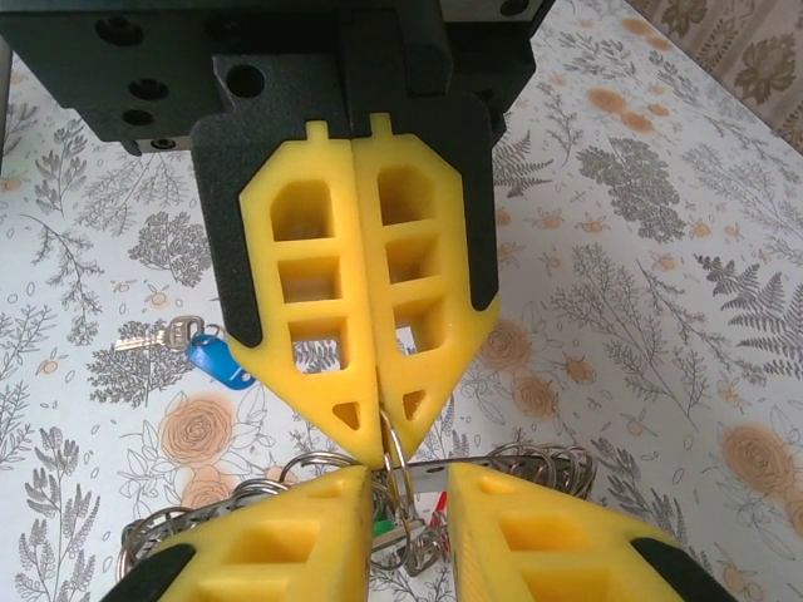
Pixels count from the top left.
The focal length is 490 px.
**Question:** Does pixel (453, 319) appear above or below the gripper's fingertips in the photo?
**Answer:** Pixel (453, 319) appears above the gripper's fingertips in the photo.

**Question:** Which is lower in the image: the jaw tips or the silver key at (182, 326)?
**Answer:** The jaw tips are lower in the image.

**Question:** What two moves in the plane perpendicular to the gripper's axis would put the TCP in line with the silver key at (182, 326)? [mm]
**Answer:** The in-plane displacement from the gripper axis to the silver key at (182, 326) amounts to 143 millimeters left and 76 millimeters down.

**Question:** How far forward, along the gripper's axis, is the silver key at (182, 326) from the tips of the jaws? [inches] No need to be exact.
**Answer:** 8 inches more.

